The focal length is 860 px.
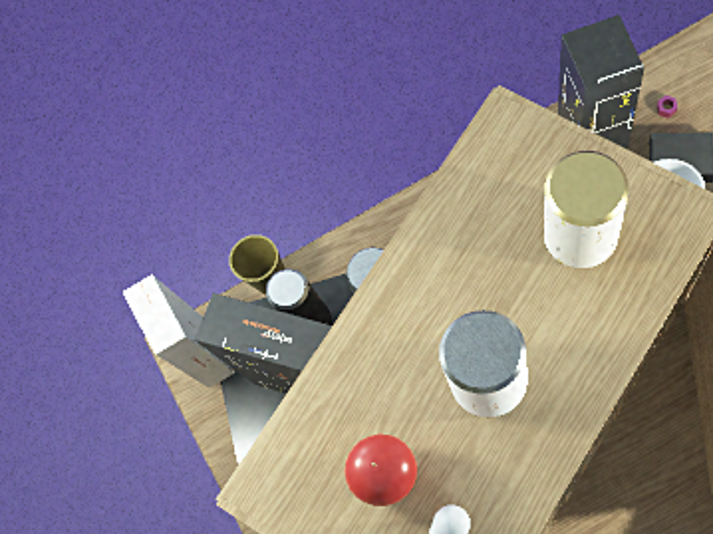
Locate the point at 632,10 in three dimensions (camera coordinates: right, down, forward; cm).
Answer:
(67.0, -62.0, 209.6)

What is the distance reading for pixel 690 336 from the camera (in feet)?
3.54

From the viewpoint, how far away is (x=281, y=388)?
3.716 ft

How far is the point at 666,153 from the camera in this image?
3.808ft

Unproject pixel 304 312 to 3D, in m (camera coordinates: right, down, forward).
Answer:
(-0.063, 0.058, 1.097)

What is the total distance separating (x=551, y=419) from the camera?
79.5 centimetres

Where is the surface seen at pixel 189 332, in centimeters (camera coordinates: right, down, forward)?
(-19.8, 8.1, 107.5)

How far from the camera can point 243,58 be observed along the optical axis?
2.25 m

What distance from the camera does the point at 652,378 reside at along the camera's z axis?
3.540 feet

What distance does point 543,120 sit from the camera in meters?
0.91

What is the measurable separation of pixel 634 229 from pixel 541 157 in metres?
0.12

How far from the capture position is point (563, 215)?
0.75m

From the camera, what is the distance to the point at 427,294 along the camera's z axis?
865 mm
